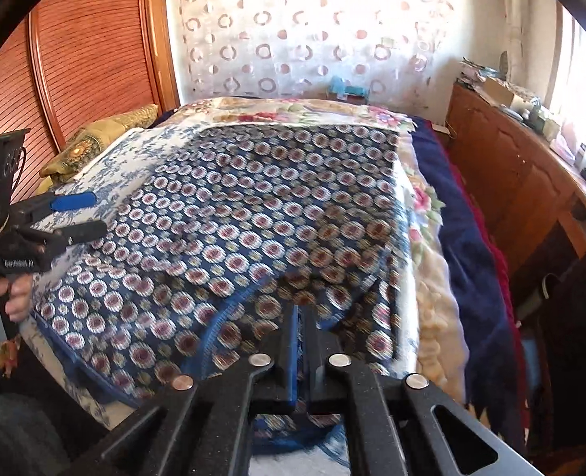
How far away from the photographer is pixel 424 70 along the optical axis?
1.597 m

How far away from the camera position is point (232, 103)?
55.90 inches

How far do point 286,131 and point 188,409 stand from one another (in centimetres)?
39.0

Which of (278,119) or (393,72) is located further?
(393,72)

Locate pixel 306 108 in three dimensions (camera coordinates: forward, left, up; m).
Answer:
(1.340, -0.074, 0.742)

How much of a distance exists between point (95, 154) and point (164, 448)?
0.627m

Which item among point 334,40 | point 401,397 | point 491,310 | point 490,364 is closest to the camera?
point 401,397

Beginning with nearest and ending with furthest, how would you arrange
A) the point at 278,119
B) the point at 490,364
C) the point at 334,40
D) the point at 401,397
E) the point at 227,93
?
1. the point at 401,397
2. the point at 490,364
3. the point at 278,119
4. the point at 334,40
5. the point at 227,93

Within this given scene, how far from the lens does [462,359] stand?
38.9cm

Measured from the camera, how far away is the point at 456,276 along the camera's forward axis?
539 mm

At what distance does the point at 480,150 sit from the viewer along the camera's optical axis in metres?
1.321

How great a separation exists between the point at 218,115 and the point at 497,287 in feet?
4.868

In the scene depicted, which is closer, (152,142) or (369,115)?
(152,142)

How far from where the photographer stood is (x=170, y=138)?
51.5cm

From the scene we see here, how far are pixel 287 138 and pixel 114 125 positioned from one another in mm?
479

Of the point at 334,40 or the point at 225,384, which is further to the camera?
the point at 334,40

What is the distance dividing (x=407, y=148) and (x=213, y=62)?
194.8cm

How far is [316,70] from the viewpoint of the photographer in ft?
6.086

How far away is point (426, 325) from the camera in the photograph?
458 mm

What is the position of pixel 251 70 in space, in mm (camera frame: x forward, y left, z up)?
(1930, 368, 1502)

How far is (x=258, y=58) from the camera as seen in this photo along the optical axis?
1836mm

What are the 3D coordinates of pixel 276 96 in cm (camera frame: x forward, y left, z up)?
(208.6, 15.2, 128.4)

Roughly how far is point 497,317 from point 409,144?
889 millimetres
